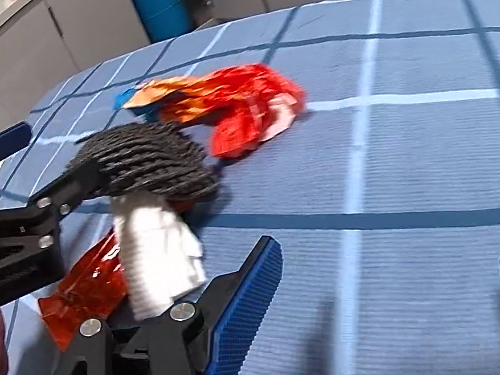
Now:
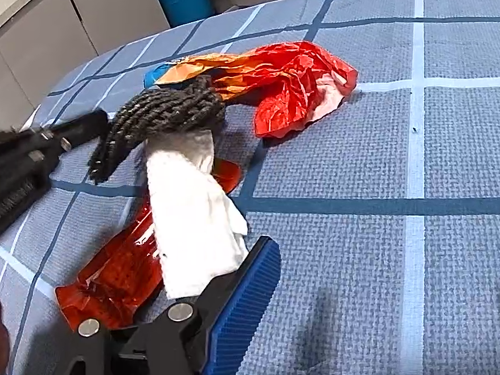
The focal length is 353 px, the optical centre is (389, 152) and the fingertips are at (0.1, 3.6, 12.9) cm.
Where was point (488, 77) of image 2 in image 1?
[434, 92]
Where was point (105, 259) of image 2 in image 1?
[80, 272]
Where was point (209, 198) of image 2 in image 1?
[163, 224]
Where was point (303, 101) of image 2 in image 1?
[256, 122]
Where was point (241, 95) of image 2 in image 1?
[201, 116]
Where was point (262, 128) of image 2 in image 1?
[218, 149]
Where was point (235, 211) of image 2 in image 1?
[188, 234]
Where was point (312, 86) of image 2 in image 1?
[265, 107]
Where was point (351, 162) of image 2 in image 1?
[297, 179]
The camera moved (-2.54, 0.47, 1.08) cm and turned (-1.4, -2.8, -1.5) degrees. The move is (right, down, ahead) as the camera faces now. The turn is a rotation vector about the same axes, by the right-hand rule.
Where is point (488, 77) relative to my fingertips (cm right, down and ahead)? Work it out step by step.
Match in image 1: (434, 92)
Lens distortion: too large to triangulate
Depth ~ 24.6 cm
Right of the camera ~ 7.3 cm
Down from the camera ~ -5.5 cm
From the fingertips = (right, down, depth) - fingertips = (7.3, -5.5, 24.6) - (0.1, 3.6, 12.9) = (7.2, -9.1, 11.7) cm
If I closed now, would that point be between the fingertips? no
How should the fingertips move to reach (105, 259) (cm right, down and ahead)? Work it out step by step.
Match in image 1: (80, 272)
Lens distortion: too large to triangulate
Depth ~ 15.7 cm
Right of the camera ~ -17.5 cm
Down from the camera ~ 6.6 cm
From the fingertips = (right, down, depth) - fingertips = (-17.5, 6.6, 15.7) - (0.1, 3.6, 12.9) = (-17.6, 3.0, 2.8) cm
If I closed now, would that point be between the fingertips? no
